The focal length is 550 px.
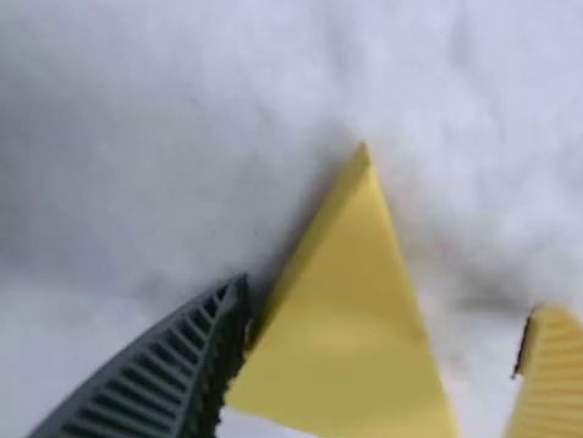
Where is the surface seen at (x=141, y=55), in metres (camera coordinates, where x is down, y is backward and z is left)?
(-0.026, -0.087, 0.024)

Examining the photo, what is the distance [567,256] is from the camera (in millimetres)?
114

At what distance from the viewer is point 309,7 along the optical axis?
0.08 meters

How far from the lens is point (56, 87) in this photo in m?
0.09

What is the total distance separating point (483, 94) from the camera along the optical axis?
0.09m

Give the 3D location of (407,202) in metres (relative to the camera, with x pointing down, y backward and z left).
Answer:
(-0.003, -0.105, -0.022)

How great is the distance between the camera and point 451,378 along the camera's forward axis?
0.13 meters

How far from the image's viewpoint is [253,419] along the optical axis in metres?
0.14

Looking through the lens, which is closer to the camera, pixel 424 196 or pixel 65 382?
pixel 424 196

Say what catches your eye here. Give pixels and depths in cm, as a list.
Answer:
- yellow triangle (347,333): 11.3 cm

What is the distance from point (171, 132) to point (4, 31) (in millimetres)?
30

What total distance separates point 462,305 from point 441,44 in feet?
0.19

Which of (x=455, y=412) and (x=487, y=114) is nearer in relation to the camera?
(x=487, y=114)

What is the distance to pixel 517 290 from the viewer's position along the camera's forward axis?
0.12 m

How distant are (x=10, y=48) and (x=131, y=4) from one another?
21 mm

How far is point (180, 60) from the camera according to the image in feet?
0.29

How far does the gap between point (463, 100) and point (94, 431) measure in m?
0.08

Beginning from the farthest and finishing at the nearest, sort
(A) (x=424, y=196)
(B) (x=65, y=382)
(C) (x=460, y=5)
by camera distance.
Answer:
(B) (x=65, y=382) > (A) (x=424, y=196) > (C) (x=460, y=5)
